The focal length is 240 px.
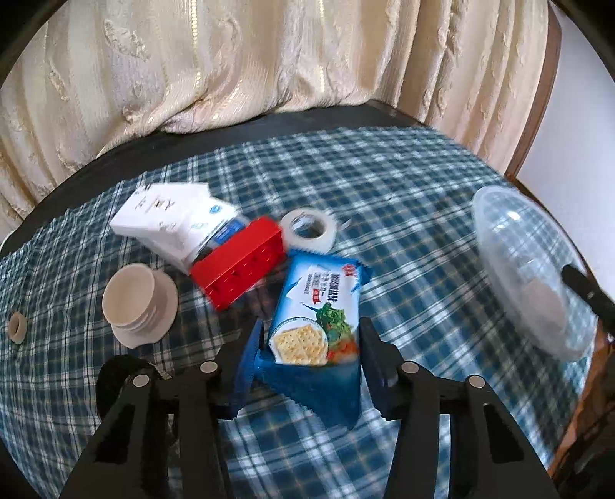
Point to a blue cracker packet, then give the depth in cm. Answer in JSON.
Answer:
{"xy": [316, 307], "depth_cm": 11.2}

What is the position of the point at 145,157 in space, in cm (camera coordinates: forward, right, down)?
(28.4, -25.8, -16.2)

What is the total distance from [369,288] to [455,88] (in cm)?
81.9

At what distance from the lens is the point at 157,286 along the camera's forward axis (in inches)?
5.67

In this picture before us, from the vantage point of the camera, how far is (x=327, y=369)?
0.092 m

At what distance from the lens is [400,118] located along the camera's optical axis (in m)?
0.405

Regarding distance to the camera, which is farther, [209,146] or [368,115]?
[368,115]

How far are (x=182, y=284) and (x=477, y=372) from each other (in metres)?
0.229

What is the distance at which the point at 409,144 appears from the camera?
1.051ft

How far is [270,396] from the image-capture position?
11.8 cm

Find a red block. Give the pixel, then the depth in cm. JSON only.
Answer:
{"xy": [240, 265], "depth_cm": 13.8}

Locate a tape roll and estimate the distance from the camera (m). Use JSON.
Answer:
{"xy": [307, 228], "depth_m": 0.195}

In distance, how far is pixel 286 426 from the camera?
108 mm

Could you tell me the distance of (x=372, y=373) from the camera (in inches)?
3.21

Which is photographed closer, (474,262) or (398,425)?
(398,425)

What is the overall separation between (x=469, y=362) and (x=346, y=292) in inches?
4.43

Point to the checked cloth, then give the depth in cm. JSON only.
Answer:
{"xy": [384, 200], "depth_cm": 22.4}

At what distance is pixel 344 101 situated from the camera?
407 mm

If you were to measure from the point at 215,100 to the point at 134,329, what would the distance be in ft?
1.241

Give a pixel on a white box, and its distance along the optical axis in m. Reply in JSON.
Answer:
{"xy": [173, 219], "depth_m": 0.151}

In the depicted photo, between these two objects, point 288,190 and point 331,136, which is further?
point 331,136

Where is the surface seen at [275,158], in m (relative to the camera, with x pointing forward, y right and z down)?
(0.267, -0.039, -0.123)
